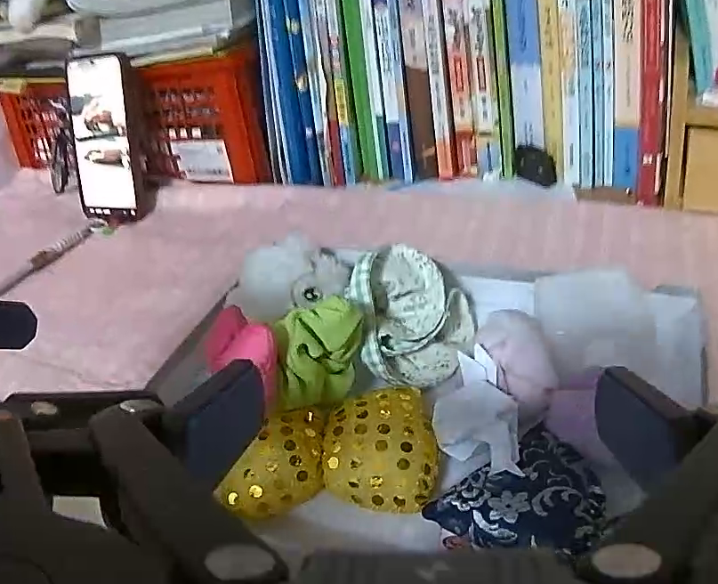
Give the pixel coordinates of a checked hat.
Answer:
(413, 309)

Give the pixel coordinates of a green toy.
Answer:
[319,344]

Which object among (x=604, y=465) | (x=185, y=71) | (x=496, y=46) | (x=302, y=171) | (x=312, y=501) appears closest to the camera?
(x=604, y=465)

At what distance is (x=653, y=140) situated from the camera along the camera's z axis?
484 millimetres

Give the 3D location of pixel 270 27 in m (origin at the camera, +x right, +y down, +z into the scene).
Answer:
(-0.083, -0.230, 0.549)

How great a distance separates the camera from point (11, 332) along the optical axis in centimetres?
23.4

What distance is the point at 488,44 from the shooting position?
523 millimetres

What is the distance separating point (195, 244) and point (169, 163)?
0.14m

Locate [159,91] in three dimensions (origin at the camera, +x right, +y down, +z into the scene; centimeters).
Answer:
(-19.7, -18.9, 60.4)

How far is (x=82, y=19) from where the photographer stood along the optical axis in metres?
0.56

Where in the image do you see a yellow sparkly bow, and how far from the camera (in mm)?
(337, 460), 318 mm

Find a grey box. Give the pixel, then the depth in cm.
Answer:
(684, 322), 36.2 cm

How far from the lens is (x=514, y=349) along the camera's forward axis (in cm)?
32.6

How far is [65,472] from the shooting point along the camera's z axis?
0.08m

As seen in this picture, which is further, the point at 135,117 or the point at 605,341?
the point at 135,117

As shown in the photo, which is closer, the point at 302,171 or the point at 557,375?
the point at 557,375

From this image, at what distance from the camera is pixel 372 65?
561mm

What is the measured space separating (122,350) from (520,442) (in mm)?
289

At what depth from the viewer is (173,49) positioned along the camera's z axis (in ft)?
1.80

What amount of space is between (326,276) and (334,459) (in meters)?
0.14

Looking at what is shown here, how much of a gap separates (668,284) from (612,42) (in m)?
0.21
